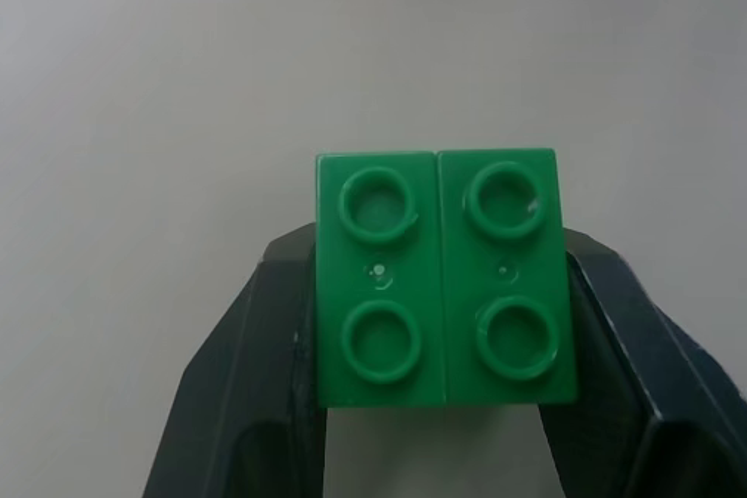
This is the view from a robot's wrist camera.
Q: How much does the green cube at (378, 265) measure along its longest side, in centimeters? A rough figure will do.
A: 3 centimeters
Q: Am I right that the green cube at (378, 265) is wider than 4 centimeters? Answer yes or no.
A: no
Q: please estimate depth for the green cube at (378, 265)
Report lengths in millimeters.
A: 76 millimeters
